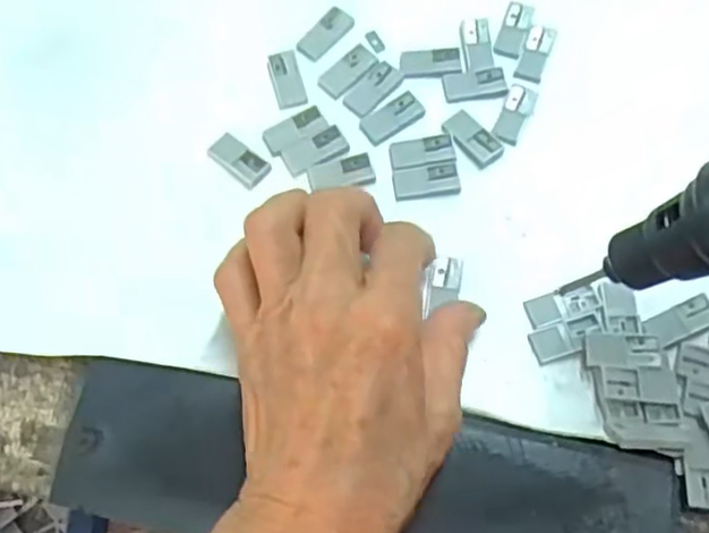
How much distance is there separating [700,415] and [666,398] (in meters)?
0.013

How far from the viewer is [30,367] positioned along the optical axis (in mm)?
279

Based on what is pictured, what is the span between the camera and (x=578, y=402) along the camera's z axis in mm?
269

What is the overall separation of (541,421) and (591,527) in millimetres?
38

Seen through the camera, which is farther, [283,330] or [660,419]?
[660,419]

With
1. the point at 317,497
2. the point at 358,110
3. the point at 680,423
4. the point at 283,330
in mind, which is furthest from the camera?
the point at 358,110

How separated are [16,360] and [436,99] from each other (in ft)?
0.678

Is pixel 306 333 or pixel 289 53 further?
pixel 289 53

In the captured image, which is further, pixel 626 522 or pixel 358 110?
pixel 358 110

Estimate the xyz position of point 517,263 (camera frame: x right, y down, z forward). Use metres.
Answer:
(0.066, -0.001, 0.293)

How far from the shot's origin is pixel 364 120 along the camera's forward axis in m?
0.319

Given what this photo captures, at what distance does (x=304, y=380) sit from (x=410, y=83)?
0.167 metres

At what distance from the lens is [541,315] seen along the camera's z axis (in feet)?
0.927

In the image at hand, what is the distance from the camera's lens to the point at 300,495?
0.205 metres

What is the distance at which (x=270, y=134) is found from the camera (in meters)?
0.315

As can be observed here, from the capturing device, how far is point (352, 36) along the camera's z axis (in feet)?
1.108

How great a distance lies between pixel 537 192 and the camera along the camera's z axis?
1.003ft

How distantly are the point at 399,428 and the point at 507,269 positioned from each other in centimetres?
10.5

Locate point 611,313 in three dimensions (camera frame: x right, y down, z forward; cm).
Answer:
(10.0, 1.8, 28.0)

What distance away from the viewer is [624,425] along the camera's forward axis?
0.258m

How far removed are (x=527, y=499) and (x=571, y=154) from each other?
5.81 inches

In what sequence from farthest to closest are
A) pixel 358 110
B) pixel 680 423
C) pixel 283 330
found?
pixel 358 110 → pixel 680 423 → pixel 283 330

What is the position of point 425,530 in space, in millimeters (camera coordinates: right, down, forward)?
(24, 89, 243)
